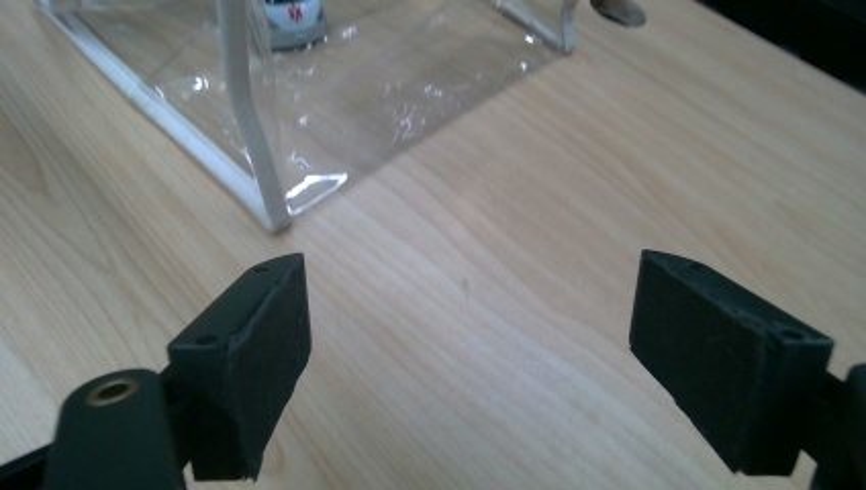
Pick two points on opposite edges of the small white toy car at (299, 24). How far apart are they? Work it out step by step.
Physical span ≈ 3.1 cm
Edge pixels: (270, 24), (325, 24)
Span in the image = 325 - 270 = 55 px
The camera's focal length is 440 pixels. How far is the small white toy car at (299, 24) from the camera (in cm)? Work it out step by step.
Depth = focal length · physical span / span in the image = 440 · 3.1 / 55 = 24.8 cm
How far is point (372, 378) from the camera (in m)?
0.174
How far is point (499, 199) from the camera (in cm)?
23.3
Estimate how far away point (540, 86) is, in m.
0.289
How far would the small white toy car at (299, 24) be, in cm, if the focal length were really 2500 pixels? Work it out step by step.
Depth = focal length · physical span / span in the image = 2500 · 3.1 / 55 = 140.9 cm
